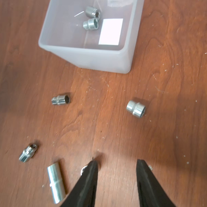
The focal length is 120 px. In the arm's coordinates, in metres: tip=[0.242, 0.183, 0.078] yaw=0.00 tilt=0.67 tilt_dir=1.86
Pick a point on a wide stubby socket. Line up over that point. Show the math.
Wide stubby socket: pixel (136, 108)
Where the gripper would land: (130, 149)
Offset right in the picture: about 0.011 m
Offset up in the picture: about 0.052 m
Picture right, in the arm's axes = (cos(yaw), sin(yaw)) = (cos(0.00), sin(0.00)) = (1.000, 0.000)
Picture up, in the arm's axes = (-sin(yaw), cos(yaw)) = (0.000, 1.000)
Move = offset right * picture right + offset up * picture up = 0.011 * (1.000, 0.000) + 0.052 * (0.000, 1.000) = (0.011, 0.052) m
New position = tip + move = (0.242, 0.183) + (0.011, 0.052) = (0.253, 0.235) m
Length of the move = sqrt(0.011^2 + 0.052^2) = 0.053 m
Lined up before moving (within 0.02 m)? 0.053 >= 0.02, so no
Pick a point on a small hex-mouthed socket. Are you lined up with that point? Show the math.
Small hex-mouthed socket: pixel (61, 99)
Where the gripper would land: (130, 149)
Offset right in the picture: about -0.112 m
Offset up in the picture: about 0.069 m
Picture right, in the arm's axes = (cos(yaw), sin(yaw)) = (cos(0.00), sin(0.00)) = (1.000, 0.000)
Picture up, in the arm's axes = (-sin(yaw), cos(yaw)) = (0.000, 1.000)
Move = offset right * picture right + offset up * picture up = -0.112 * (1.000, 0.000) + 0.069 * (0.000, 1.000) = (-0.112, 0.069) m
New position = tip + move = (0.242, 0.183) + (-0.112, 0.069) = (0.130, 0.252) m
Length of the move = sqrt((-0.112)^2 + 0.069^2) = 0.132 m
Lined up (within 0.02 m)? 0.132 >= 0.02, so no
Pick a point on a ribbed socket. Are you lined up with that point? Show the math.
Ribbed socket: pixel (28, 152)
Where the gripper would land: (130, 149)
Offset right in the picture: about -0.166 m
Offset up in the picture: about -0.012 m
Picture right, in the arm's axes = (cos(yaw), sin(yaw)) = (cos(0.00), sin(0.00)) = (1.000, 0.000)
Picture up, in the arm's axes = (-sin(yaw), cos(yaw)) = (0.000, 1.000)
Move = offset right * picture right + offset up * picture up = -0.166 * (1.000, 0.000) + (-0.012) * (0.000, 1.000) = (-0.166, -0.012) m
New position = tip + move = (0.242, 0.183) + (-0.166, -0.012) = (0.076, 0.171) m
Length of the move = sqrt((-0.166)^2 + (-0.012)^2) = 0.166 m
Lined up (within 0.02 m)? 0.166 >= 0.02, so no
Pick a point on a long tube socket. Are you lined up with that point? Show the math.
Long tube socket: pixel (56, 181)
Where the gripper would land: (130, 149)
Offset right in the picture: about -0.107 m
Offset up in the picture: about -0.047 m
Picture right, in the arm's axes = (cos(yaw), sin(yaw)) = (cos(0.00), sin(0.00)) = (1.000, 0.000)
Picture up, in the arm's axes = (-sin(yaw), cos(yaw)) = (0.000, 1.000)
Move = offset right * picture right + offset up * picture up = -0.107 * (1.000, 0.000) + (-0.047) * (0.000, 1.000) = (-0.107, -0.047) m
New position = tip + move = (0.242, 0.183) + (-0.107, -0.047) = (0.135, 0.136) m
Length of the move = sqrt((-0.107)^2 + (-0.047)^2) = 0.117 m
Lined up (within 0.02 m)? 0.117 >= 0.02, so no
